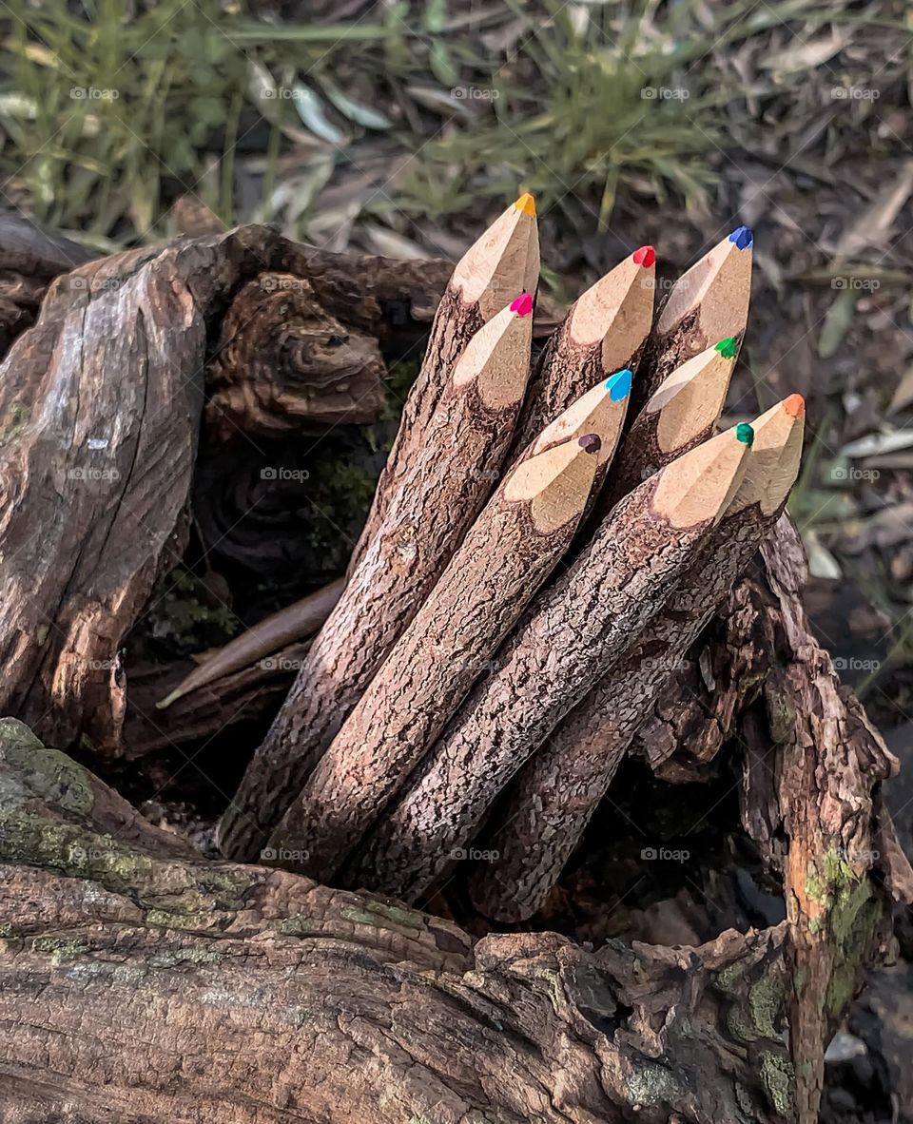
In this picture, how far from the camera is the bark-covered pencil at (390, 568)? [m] The camera's distance to the bark-covered pencil at (390, 568) comes out to 0.328 metres.
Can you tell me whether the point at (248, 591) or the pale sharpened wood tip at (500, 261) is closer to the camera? Of the point at (248, 591) and the pale sharpened wood tip at (500, 261), the camera is closer to the pale sharpened wood tip at (500, 261).
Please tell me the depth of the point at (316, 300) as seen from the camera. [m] From the viewpoint of this photo, the point at (316, 300) is 0.377 metres away.
